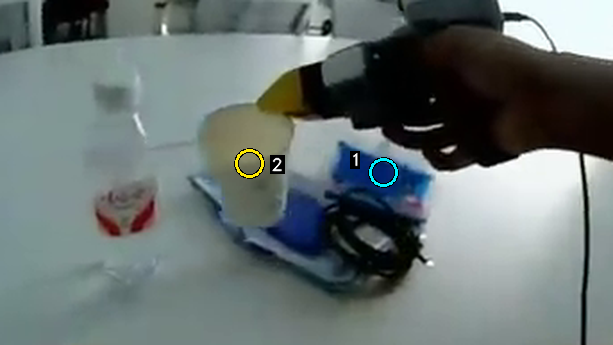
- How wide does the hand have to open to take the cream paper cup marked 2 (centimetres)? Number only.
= 6.3
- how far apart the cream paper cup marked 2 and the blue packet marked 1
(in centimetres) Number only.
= 24.9
